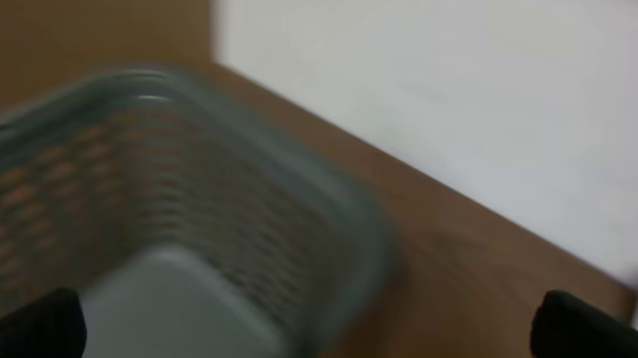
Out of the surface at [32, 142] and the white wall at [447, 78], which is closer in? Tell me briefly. The closer one is the surface at [32, 142].
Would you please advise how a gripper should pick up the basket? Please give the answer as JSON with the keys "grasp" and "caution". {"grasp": "Please close the jaws over the upper rim, with one on the inside and one on the outside.", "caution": "Please lift slowly and keep it level, as holding one side may make it tilt."}
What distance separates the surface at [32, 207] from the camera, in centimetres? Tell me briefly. That's 40.3 cm.
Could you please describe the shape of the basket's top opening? Roughly rectangular with rounded corners.
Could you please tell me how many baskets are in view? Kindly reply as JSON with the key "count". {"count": 1}
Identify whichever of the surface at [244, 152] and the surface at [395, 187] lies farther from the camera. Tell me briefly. The surface at [395, 187] is more distant.
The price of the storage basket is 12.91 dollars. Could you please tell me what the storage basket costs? The storage basket costs 12.91 dollars.
